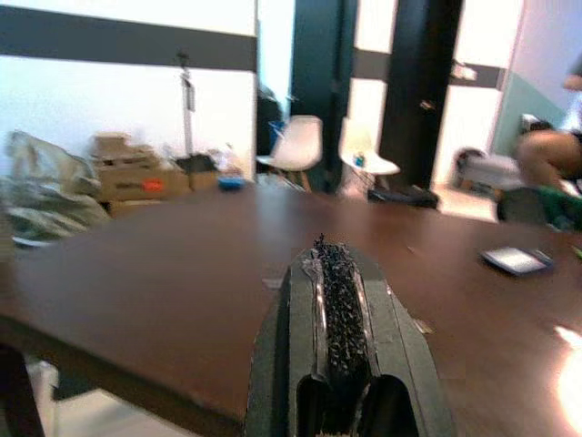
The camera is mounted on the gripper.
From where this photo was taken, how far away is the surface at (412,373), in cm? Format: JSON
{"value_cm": 7}
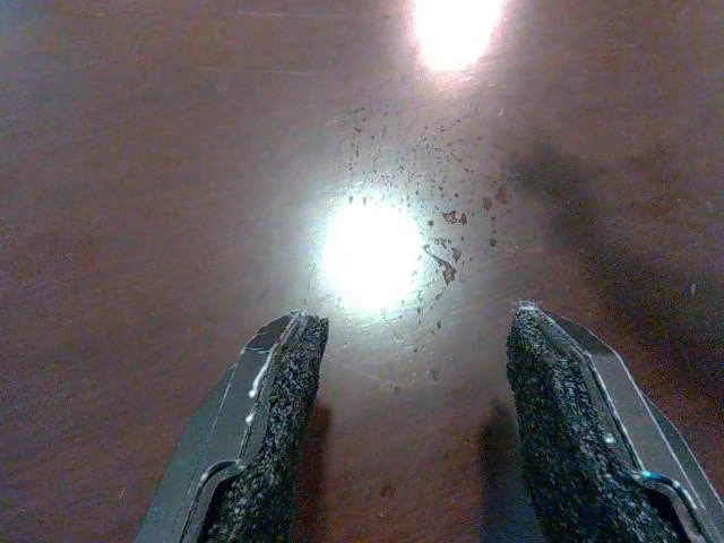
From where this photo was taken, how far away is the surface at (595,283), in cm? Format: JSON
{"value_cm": 15}
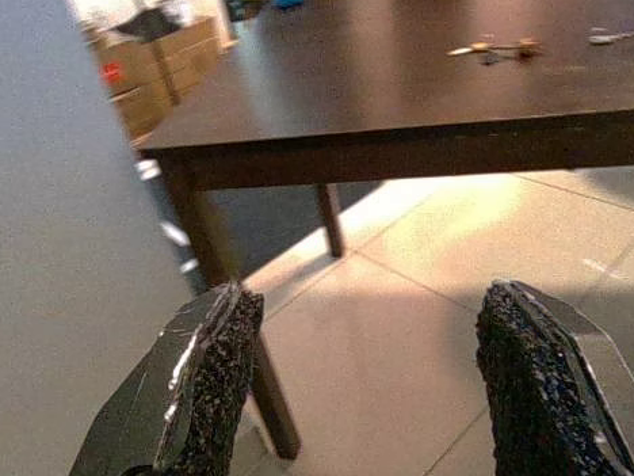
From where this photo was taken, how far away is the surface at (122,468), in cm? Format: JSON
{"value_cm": 7}
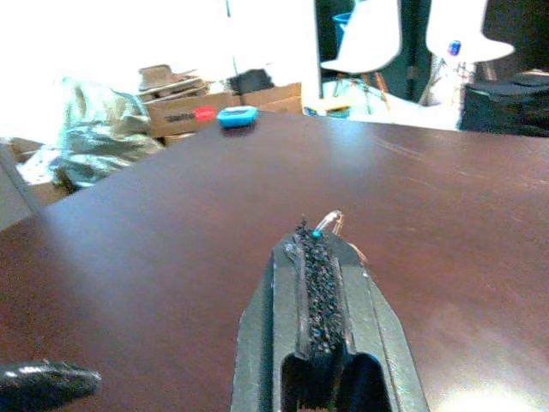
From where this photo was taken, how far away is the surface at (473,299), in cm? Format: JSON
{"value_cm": 24}
